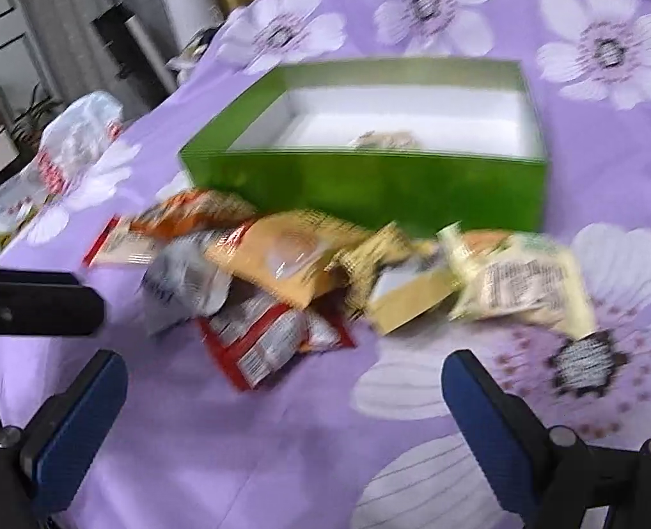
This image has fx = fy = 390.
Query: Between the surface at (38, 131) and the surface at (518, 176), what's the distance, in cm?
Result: About 243.6 centimeters.
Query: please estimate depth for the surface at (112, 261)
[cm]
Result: About 29.9 centimeters.
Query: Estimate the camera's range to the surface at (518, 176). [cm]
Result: About 20.6 centimeters.
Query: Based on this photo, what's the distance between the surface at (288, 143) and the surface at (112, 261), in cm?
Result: About 21.9 centimeters.
